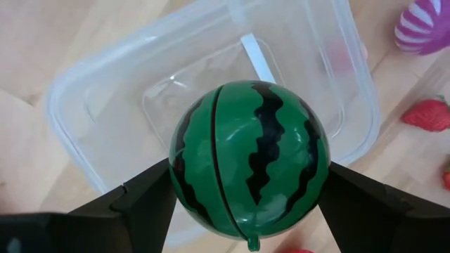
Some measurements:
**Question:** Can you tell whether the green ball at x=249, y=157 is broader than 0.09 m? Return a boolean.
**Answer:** False

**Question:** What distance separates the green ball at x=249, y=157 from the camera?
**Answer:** 7.4 cm.

